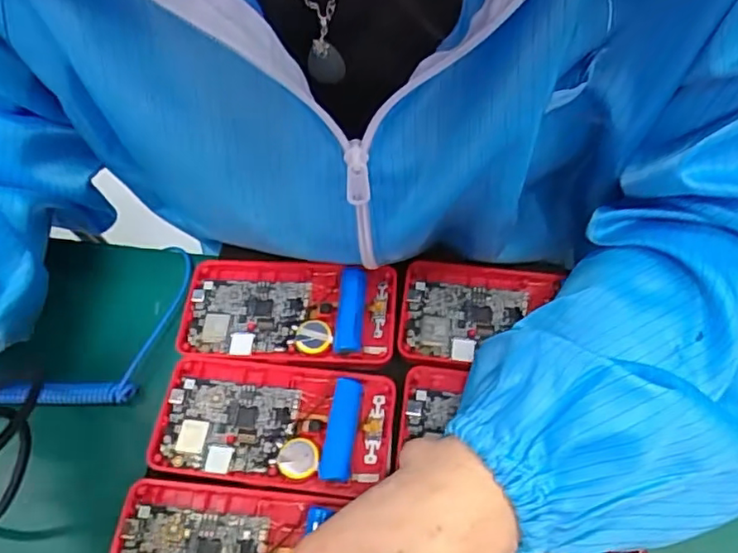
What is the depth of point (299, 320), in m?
0.336
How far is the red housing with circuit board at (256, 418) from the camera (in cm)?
30.8
